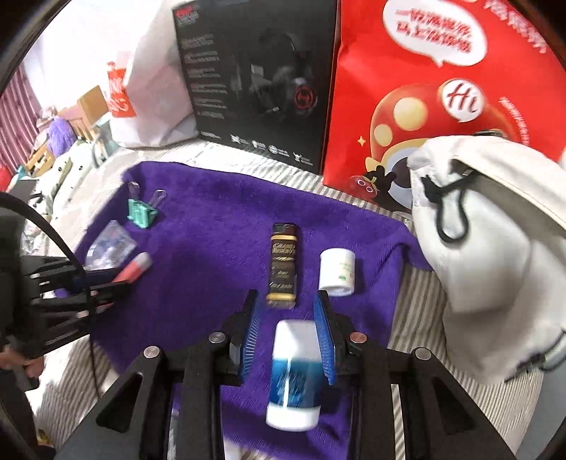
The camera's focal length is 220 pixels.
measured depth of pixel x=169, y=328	16.4 cm
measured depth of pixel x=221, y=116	25.4 cm
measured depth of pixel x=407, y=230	16.6 cm
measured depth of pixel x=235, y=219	22.0 cm
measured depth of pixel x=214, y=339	7.5 cm
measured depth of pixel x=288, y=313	17.2 cm
